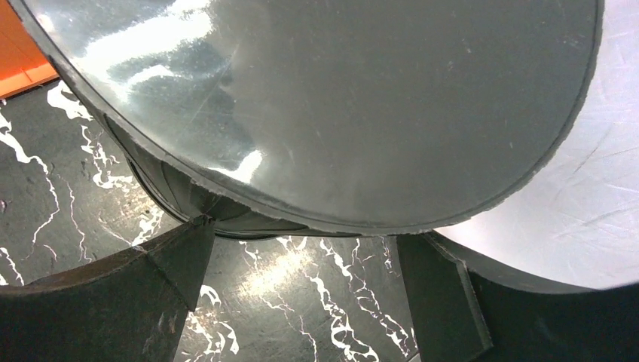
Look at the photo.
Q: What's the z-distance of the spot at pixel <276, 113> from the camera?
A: Roughly 8 cm
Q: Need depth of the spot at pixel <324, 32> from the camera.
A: Roughly 8 cm
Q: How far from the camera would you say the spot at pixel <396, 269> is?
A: Roughly 40 cm
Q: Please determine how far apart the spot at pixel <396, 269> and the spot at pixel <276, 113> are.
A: Roughly 35 cm
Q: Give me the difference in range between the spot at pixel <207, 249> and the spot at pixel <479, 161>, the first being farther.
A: Roughly 5 cm
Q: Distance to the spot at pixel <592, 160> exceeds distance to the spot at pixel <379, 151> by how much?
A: Roughly 16 cm
